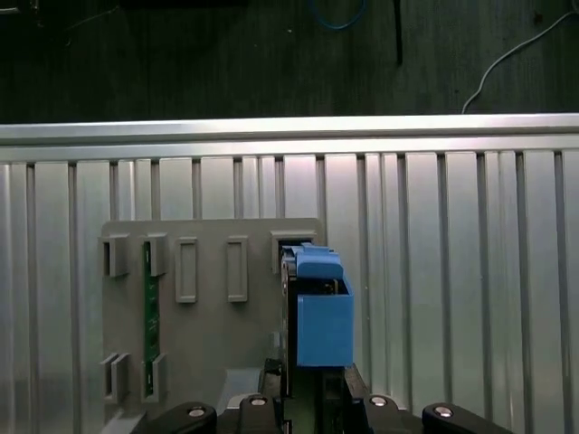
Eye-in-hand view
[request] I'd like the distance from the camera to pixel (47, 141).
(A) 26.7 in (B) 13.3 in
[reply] (B) 13.3 in
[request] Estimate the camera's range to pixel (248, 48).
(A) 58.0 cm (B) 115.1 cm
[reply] (B) 115.1 cm
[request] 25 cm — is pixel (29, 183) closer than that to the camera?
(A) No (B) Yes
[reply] (A) No
